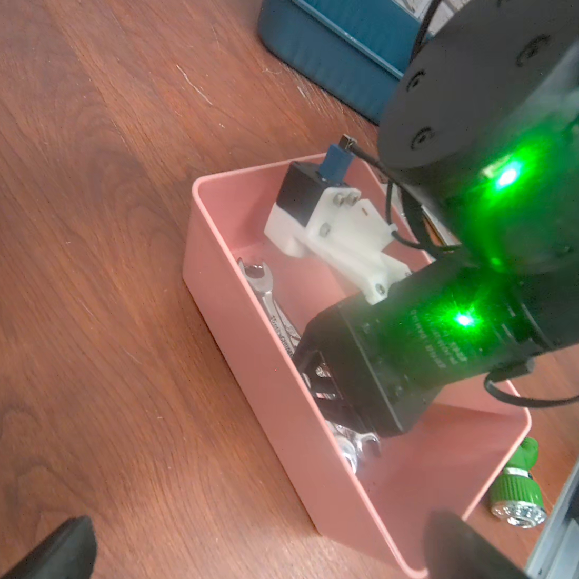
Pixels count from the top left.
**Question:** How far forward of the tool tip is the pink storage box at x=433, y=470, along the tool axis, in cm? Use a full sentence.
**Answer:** Moving straight along its axis, the tool tip reaches the level of the pink storage box at x=433, y=470 after 11.6 centimetres.

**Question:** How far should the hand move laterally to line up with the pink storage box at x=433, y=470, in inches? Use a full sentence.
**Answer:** Lining my fingers up with the pink storage box at x=433, y=470 takes a sideways move of 4.7 inches right.

